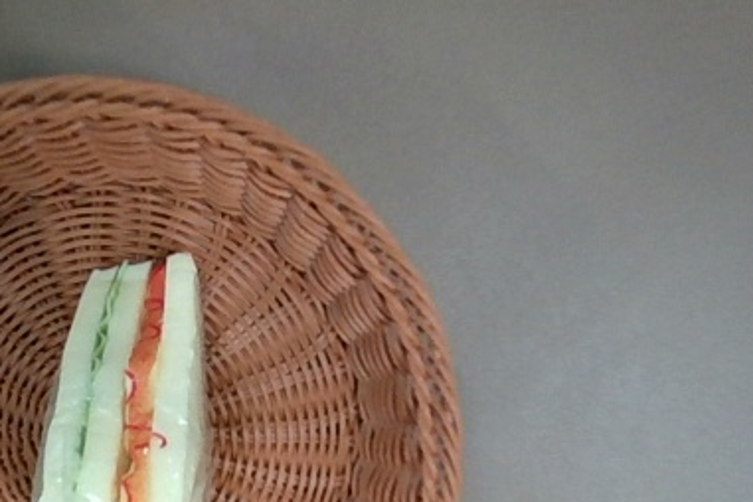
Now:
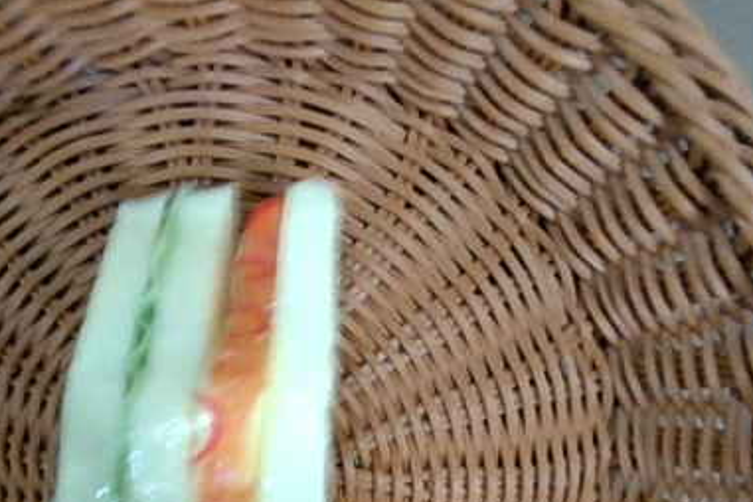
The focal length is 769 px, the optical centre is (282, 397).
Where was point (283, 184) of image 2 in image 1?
[145, 258]
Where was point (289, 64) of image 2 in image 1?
[144, 189]
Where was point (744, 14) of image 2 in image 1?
[415, 146]
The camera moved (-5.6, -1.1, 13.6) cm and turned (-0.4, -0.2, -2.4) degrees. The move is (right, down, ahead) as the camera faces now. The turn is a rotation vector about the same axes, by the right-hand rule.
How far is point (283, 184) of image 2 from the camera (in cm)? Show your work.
Same point in image 1: (145, 258)
Lens distortion: small
Without the rotation = (145, 258) rotated by (0.4, 0.2, 2.4) degrees = (154, 247)
Parallax in x = 154 − 283 = -129 px
Pixels from centre = 154 − 282 = -128 px
Depth = (focal length × move right − pixels from centre × move ahead) / parallax = (769 × (-5.6) − (-128) × 13.6) / (-129) = (-4306.4 − (-1740.8)) / (-129) = -2565.6 / (-129) = 19.9 cm
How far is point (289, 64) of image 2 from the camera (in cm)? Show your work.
Same point in image 1: (144, 189)
Lens distortion: small
Without the rotation = (144, 189) rotated by (0.4, 0.2, 2.4) degrees = (155, 178)
Parallax in x = 155 − 289 = -134 px
Pixels from centre = 155 − 282 = -127 px
Depth = (focal length × move right − pixels from centre × move ahead) / parallax = (769 × (-5.6) − (-127) × 13.6) / (-134) = (-4306.4 − (-1727.2)) / (-134) = -2579.2 / (-134) = 19.2 cm
